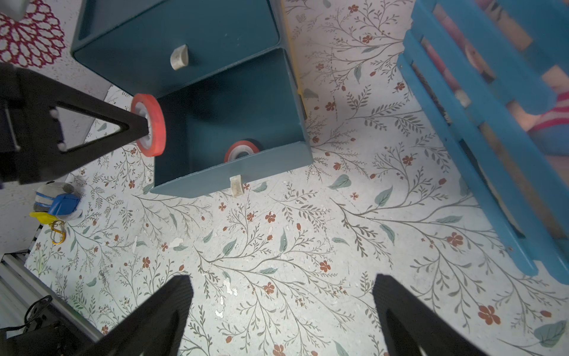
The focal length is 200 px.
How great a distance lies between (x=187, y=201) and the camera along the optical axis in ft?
1.253

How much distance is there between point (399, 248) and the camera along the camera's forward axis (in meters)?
0.261

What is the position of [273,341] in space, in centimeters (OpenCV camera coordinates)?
(-1.2, 21.8, 27.8)

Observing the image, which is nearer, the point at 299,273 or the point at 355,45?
the point at 299,273

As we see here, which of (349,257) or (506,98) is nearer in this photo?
(506,98)

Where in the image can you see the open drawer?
(261, 163)

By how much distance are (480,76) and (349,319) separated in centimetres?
29.1

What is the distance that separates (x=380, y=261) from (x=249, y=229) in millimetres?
198

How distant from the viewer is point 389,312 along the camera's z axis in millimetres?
88

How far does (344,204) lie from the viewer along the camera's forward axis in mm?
295

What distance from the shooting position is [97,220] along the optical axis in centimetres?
44.0

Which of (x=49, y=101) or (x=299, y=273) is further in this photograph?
(x=299, y=273)

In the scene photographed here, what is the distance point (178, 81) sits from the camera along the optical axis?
0.228 meters

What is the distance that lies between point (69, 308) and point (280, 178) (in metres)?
0.495

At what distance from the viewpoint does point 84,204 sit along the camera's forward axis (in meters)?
0.465

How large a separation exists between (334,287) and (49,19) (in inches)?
33.85

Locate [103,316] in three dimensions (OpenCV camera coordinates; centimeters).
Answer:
(-33.3, 24.8, 37.1)

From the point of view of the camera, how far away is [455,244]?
24.5 centimetres
